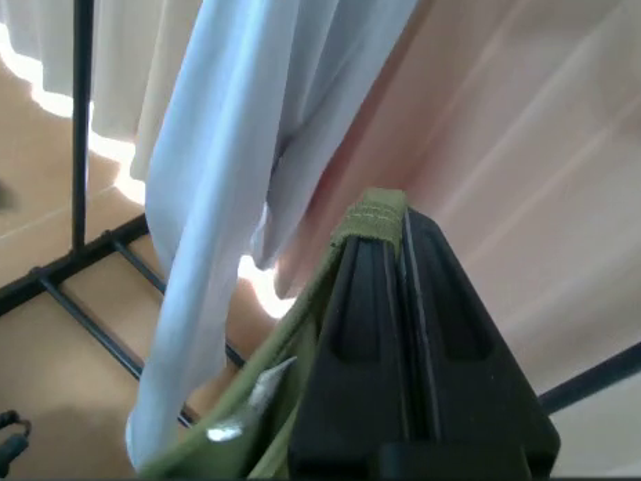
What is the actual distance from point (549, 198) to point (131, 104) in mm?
784

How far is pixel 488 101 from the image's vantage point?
551mm

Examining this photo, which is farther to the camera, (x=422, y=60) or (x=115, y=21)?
(x=115, y=21)

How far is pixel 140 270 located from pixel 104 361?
0.191 meters

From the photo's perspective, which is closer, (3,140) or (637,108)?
(637,108)

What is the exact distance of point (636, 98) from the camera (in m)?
0.465

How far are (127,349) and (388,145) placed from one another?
0.632 m

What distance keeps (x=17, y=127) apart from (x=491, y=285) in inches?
41.26

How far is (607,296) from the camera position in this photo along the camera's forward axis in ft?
2.143

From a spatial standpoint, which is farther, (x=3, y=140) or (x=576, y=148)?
(x=3, y=140)

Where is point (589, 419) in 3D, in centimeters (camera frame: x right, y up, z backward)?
(54.9, -36.6, -86.2)

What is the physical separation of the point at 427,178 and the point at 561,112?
0.701 ft

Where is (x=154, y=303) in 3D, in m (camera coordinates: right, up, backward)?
(-0.340, -0.129, -0.955)

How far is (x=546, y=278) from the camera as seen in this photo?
678 mm

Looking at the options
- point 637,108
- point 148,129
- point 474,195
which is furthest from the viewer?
point 148,129

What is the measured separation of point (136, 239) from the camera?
1.001m

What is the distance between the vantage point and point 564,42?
1.535 ft

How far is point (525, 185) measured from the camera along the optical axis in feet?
1.959

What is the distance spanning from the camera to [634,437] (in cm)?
82.8

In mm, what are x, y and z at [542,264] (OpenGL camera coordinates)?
(344, -37, -665)

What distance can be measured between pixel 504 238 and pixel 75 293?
81.1 cm

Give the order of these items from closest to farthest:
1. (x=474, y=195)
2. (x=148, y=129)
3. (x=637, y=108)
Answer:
(x=637, y=108), (x=474, y=195), (x=148, y=129)

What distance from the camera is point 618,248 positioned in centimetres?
59.0
